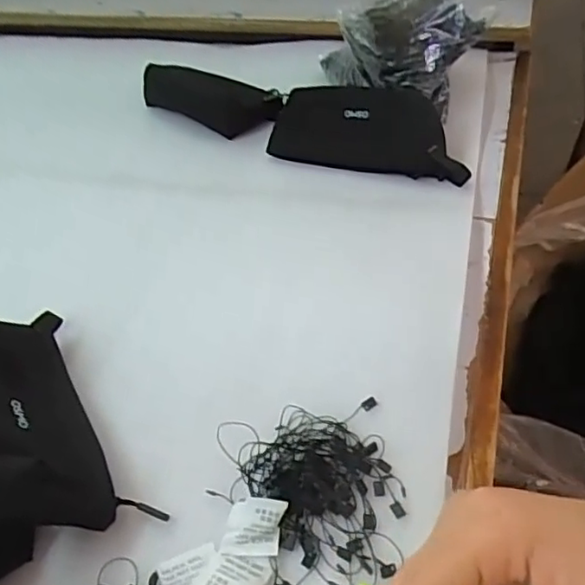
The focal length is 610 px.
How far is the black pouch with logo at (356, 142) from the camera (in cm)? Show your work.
Opposite edges: (267, 143), (471, 174)
True size: about 22.1 cm
Size in the image = sqrt((471 - 267)^2 + (174 - 143)^2) = 206 px
Distance from the camera = focal length * true size / size in the image = 610 * 22.1 / 206 = 65.4 cm
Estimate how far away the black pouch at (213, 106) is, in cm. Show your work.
Opposite edges: (143, 86), (275, 120)
True size: about 17.0 cm
Size in the image = sqrt((275 - 143)^2 + (120 - 86)^2) = 136 px
Distance from the camera = focal length * true size / size in the image = 610 * 17.0 / 136 = 76.2 cm
